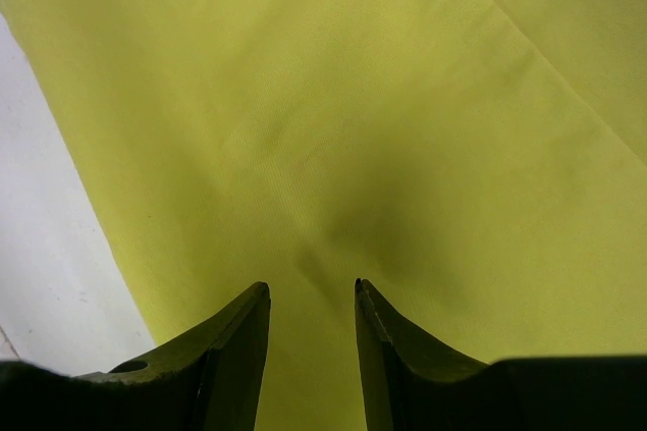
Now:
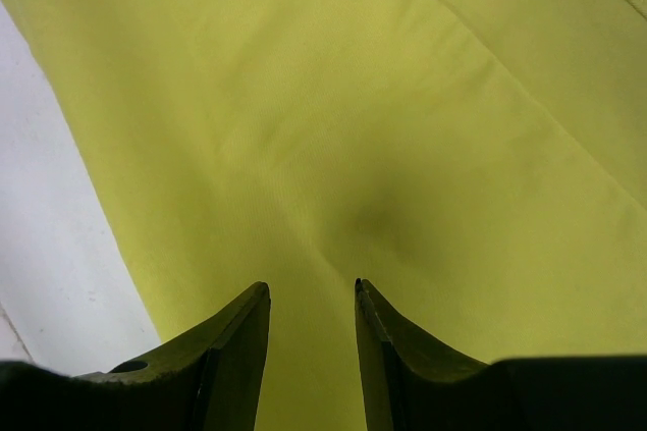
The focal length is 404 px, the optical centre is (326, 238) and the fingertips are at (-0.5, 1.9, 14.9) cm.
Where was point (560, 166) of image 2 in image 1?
[604, 171]
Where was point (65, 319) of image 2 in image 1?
[56, 319]
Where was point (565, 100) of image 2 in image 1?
[614, 97]
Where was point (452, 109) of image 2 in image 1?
[485, 105]
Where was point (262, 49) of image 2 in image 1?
[270, 34]
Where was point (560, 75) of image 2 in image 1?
[610, 70]
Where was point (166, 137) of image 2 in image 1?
[163, 130]
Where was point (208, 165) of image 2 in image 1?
[208, 161]
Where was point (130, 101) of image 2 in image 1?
[122, 90]
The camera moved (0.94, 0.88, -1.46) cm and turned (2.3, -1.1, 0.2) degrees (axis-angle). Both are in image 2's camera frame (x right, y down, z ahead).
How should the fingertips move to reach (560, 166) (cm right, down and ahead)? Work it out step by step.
In image 1: (604, 171)
Lens distortion: small
Without the rotation = (604, 171) rotated by (-2.3, 1.1, -0.2) degrees = (614, 186)
Shift in x = 614 - 560 = 54 px
Pixels from centre = 614 - 326 = 288 px
Depth = (focal length * move right - pixels from centre * move ahead) / shift = (404 * 0.94 - 288 * (-1.46)) / 54 = (379.76 - (-420.48)) / 54 = 800.24 / 54 = 14.8 cm
Right of the camera = (x - centre x) * depth / focal length = (560 - 326) * 14.8 / 404 = 8.6 cm
Down from the camera = (y - centre y) * depth / focal length = (166 - 238) * 14.8 / 404 = -2.6 cm
From the fingertips = (right, down, depth) - fingertips = (8.6, -2.6, 14.8) - (-0.5, 1.9, 14.9) = (9.1, -4.5, -0.1) cm
Between the fingers? no
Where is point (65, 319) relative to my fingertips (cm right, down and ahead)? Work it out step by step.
In image 1: (56, 319)
Lens distortion: small
Without the rotation = (56, 319) rotated by (-2.3, 1.1, -0.2) degrees = (65, 336)
Shift in y = 336 - 319 = 17 px
Pixels from centre = 336 - 238 = 98 px
Depth = (focal length * move down - pixels from centre * move ahead) / shift = (404 * 0.88 - 98 * (-1.46)) / 17 = (355.52 - (-143.08)) / 17 = 498.6 / 17 = 29.3 cm
Right of the camera ≈ -19.1 cm
Down from the camera ≈ 6.0 cm
From the fingertips = (right, down, depth) - fingertips = (-19.1, 6.0, 29.3) - (-0.5, 1.9, 14.9) = (-18.6, 4.1, 14.4) cm
Between the fingers? no
